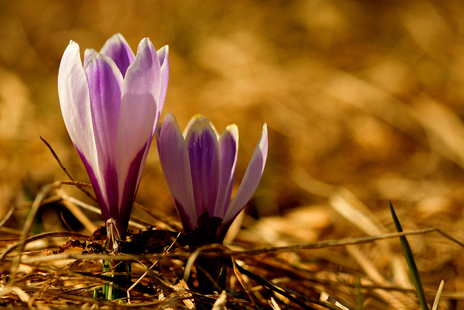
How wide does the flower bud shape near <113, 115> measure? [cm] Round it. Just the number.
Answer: 2
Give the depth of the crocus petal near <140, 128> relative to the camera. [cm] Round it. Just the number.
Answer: 11
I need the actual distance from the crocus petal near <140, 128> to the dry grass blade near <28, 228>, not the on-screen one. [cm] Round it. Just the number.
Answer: 3
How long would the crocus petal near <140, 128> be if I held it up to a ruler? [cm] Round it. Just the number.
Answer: 4
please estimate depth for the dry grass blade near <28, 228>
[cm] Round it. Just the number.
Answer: 11
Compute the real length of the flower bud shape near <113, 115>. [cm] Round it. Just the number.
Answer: 4
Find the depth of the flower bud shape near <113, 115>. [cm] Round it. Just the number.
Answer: 11
